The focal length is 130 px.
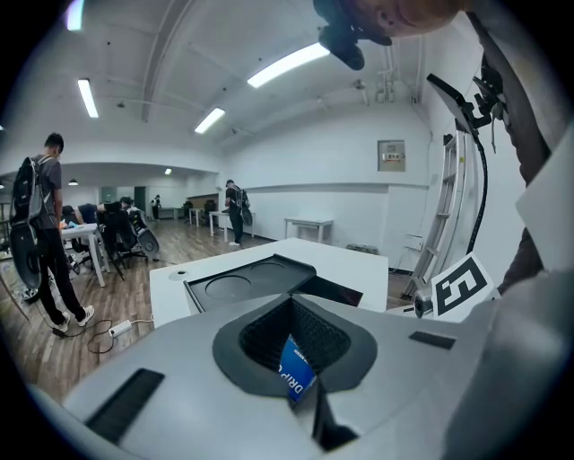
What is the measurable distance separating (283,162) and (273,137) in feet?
2.59

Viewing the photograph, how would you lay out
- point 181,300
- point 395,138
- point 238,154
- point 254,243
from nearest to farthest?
point 181,300, point 395,138, point 254,243, point 238,154

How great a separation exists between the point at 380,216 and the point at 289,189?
2.04 metres

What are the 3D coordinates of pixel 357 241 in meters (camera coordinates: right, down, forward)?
(1.317, 0.253, 2.455)

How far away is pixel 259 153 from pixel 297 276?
3908mm

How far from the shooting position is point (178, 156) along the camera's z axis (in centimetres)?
308.5

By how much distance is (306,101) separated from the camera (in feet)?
7.30

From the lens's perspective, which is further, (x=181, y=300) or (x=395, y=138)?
(x=395, y=138)

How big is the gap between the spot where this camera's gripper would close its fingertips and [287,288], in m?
0.14

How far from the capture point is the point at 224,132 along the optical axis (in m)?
3.47

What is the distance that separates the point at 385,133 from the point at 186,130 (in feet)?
17.03

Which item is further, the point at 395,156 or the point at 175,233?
the point at 175,233

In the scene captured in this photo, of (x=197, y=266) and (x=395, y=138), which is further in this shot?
(x=395, y=138)

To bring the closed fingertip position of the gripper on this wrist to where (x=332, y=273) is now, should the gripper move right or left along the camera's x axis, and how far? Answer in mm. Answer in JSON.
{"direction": "right", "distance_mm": 145}

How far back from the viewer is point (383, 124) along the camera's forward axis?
1.80 meters

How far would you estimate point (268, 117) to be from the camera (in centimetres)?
283.1

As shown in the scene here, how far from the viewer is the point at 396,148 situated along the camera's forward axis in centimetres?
177.8

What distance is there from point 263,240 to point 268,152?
7.728 ft

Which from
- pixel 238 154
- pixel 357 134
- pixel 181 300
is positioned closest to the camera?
pixel 181 300

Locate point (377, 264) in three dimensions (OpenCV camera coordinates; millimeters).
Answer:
(381, 158, 519)

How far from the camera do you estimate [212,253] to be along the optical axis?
7.941 feet

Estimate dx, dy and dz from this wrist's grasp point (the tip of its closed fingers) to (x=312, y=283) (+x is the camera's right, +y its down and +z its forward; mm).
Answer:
(48, 79, 199)

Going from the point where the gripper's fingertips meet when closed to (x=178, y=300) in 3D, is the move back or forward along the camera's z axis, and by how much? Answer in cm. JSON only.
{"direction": "forward", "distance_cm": 13.9}

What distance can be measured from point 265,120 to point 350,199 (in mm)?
2911

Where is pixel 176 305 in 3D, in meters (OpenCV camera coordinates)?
(-0.258, 0.178, 0.232)

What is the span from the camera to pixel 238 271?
28.3 cm

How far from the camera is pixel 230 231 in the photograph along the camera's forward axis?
4.16 metres
